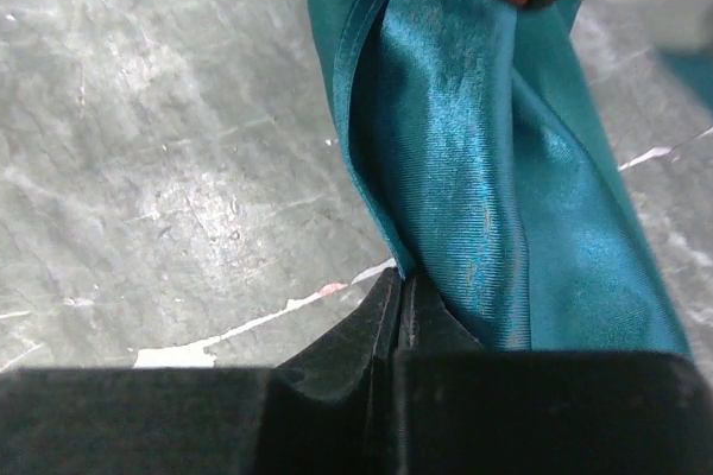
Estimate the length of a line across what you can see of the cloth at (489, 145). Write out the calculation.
Physical size: about 8.5 cm
Edges: (358, 188), (595, 112)
Size in pixels = sqrt((595 - 358)^2 + (188 - 112)^2) = 249 px
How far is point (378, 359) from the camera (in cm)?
8.3
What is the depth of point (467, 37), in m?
0.158
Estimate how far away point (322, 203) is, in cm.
18.6
